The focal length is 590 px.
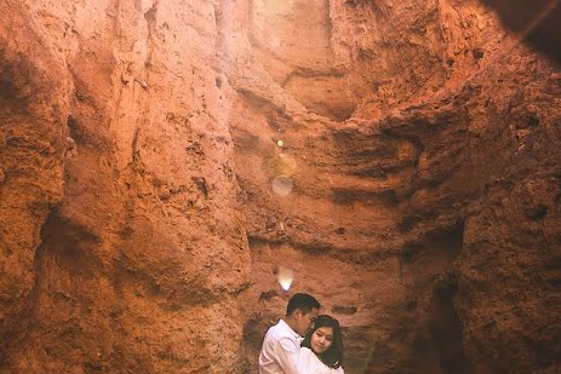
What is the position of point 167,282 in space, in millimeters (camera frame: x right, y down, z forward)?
(-1486, 1239, 7956)

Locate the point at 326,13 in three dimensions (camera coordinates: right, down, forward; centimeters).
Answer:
(130, -490, 1620)

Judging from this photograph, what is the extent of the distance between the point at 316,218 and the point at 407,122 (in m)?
2.71

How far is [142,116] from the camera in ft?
28.1

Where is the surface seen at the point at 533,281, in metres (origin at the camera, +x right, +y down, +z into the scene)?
(3.18, 1.16, 7.57)

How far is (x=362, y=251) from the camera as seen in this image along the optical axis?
38.4 ft

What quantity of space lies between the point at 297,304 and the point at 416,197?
17.9 feet

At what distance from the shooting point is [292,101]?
43.3ft

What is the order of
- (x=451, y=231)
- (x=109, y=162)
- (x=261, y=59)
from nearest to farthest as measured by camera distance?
(x=109, y=162), (x=451, y=231), (x=261, y=59)

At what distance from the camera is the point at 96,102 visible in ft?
26.2

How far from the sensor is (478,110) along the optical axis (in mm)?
10670

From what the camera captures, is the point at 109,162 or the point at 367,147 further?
the point at 367,147

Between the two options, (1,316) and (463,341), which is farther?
(463,341)

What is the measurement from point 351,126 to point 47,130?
7.61 m

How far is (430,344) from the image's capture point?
979 centimetres

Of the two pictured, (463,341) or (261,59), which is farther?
(261,59)

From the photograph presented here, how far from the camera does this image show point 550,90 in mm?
9047

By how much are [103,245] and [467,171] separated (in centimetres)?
641

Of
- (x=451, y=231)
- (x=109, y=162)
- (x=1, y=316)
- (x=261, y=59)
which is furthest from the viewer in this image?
(x=261, y=59)

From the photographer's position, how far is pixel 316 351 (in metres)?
6.75

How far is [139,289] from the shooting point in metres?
7.78

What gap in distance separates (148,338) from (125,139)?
2.65 metres

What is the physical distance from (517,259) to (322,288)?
13.5ft
